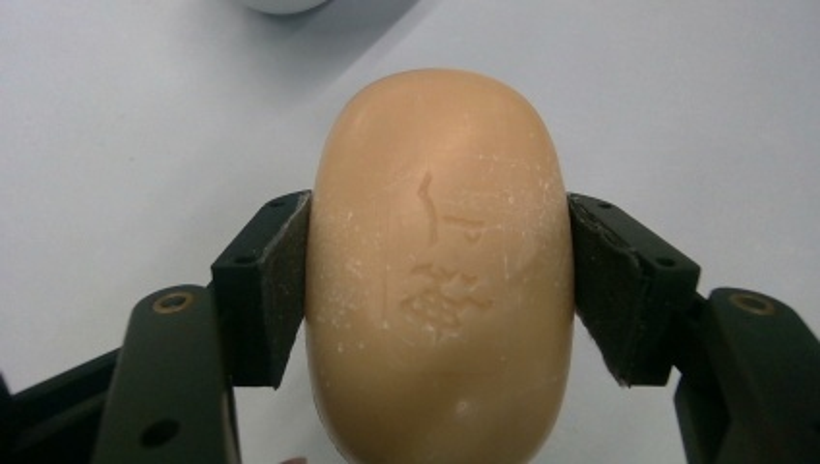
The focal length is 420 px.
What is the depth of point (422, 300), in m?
0.077
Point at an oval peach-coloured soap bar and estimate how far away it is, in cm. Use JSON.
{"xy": [439, 306], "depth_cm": 7.7}
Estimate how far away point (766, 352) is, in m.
0.060
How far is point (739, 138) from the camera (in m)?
0.195
